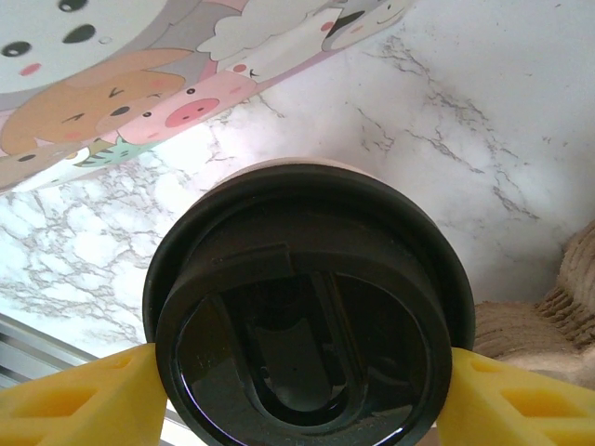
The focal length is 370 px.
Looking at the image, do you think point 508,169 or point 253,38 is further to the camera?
point 508,169

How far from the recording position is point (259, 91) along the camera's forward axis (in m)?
0.200

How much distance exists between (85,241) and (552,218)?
0.286m

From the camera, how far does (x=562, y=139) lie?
186 millimetres

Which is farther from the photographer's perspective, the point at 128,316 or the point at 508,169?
the point at 128,316

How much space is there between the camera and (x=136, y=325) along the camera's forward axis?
0.257 meters

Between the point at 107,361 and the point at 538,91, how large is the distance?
0.216m

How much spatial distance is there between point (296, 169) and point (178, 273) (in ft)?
0.138

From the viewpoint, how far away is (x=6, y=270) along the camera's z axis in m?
0.264

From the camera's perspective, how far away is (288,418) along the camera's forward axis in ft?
0.289

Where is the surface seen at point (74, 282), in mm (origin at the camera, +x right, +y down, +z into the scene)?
(-157, 40, 257)

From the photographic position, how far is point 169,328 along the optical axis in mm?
80

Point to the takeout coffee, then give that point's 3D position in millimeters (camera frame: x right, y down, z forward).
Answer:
(297,297), at (0, 16, 79)

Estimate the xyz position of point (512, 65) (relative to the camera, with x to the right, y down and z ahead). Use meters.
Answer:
(0.108, -0.080, 0.182)

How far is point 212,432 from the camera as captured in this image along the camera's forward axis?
91 mm

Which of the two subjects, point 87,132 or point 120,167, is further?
point 120,167

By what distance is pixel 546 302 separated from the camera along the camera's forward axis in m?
0.163

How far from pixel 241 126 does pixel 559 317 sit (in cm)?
18.0
